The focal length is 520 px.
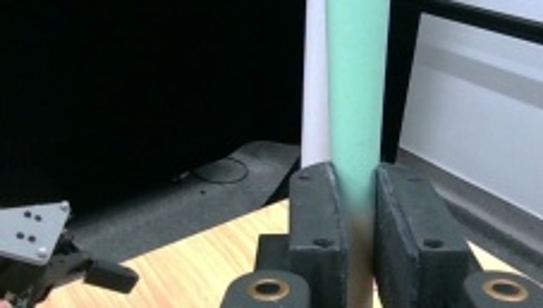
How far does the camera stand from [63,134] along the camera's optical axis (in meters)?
1.437

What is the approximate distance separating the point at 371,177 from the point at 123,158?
1.537m

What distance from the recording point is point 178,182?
1851 millimetres

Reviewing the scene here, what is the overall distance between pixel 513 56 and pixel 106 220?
130.2 cm

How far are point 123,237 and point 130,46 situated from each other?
560 millimetres

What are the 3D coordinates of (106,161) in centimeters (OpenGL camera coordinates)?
(-47.2, -2.2, -153.7)

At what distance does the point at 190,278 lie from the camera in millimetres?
567

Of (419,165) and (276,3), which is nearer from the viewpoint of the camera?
(276,3)

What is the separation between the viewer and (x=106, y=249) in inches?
60.23

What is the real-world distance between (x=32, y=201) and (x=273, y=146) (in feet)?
2.964

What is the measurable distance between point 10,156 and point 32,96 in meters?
0.168

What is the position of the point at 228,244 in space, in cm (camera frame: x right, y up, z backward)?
(-4.9, -10.8, -61.6)

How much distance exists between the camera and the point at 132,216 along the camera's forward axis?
5.496ft

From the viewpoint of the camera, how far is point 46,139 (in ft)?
4.643

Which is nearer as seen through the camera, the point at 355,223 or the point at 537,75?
the point at 355,223

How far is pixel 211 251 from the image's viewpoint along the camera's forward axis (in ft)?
1.983

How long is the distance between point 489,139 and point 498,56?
25.7 centimetres

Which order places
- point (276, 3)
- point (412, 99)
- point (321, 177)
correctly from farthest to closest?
point (412, 99)
point (276, 3)
point (321, 177)

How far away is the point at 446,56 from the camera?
63.13 inches

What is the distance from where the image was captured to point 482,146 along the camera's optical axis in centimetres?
158.1

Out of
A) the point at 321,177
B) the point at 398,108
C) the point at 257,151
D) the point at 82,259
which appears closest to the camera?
the point at 321,177

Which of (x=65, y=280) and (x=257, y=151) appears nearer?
(x=65, y=280)

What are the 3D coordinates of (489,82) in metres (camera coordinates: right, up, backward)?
(0.644, 0.212, -1.499)
